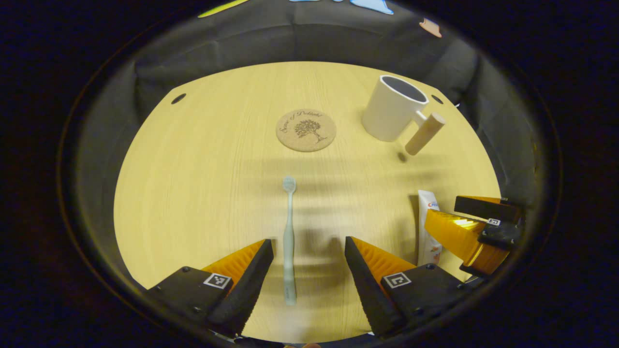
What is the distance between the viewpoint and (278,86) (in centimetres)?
30.6

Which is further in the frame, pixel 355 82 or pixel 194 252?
pixel 355 82

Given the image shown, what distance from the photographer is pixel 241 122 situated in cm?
25.3

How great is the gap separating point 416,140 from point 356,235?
17.6 cm

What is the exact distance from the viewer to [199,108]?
0.27 metres

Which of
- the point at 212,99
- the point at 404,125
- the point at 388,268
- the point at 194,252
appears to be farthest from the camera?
the point at 212,99

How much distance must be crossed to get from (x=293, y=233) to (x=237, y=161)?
145mm

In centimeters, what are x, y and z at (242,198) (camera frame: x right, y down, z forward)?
(-9.2, 3.2, 19.6)

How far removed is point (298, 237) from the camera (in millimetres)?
179

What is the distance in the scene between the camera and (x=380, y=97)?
0.586 ft

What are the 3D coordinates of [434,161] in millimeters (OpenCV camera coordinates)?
(255, -39, 238)

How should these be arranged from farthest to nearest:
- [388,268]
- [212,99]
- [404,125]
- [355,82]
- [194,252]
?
1. [355,82]
2. [212,99]
3. [404,125]
4. [194,252]
5. [388,268]

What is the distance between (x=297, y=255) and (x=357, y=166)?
6.47 inches

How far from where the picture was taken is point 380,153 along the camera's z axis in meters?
0.24

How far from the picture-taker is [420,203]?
0.17m

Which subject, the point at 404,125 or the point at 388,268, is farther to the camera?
the point at 404,125

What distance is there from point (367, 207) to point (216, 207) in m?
0.21

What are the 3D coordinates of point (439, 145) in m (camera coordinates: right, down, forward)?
(0.303, -0.086, 0.258)

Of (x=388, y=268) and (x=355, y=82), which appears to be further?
(x=355, y=82)

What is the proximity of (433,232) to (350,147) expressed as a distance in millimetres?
189

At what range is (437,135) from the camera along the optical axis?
0.888 feet

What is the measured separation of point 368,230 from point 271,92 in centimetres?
36.0

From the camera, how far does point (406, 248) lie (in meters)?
0.17
